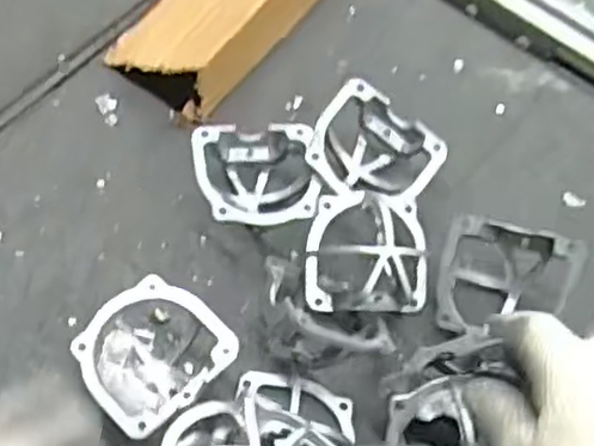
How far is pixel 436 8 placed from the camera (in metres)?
0.683

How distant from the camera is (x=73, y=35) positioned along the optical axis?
0.633m

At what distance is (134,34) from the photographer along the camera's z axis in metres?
0.627

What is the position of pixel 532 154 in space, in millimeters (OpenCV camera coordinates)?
(172, -47, 612)

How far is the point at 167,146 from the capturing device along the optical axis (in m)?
0.586

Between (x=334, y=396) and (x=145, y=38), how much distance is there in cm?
31.2

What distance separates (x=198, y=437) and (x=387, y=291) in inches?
5.88

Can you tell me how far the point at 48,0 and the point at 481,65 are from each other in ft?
1.143

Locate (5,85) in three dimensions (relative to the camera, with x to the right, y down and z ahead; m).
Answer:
(-0.223, -0.103, 0.601)

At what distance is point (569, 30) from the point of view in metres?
0.668

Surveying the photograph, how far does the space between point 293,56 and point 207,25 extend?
7.4 centimetres

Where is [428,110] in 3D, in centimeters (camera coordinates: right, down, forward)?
(9.7, -8.2, 62.2)

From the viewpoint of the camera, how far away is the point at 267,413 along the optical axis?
43.3cm

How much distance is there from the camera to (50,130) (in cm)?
58.8

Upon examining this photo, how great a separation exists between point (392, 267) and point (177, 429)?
16.5 centimetres

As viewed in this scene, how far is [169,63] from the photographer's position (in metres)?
0.576

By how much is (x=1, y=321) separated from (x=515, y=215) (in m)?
0.363

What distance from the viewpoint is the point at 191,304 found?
0.471 metres
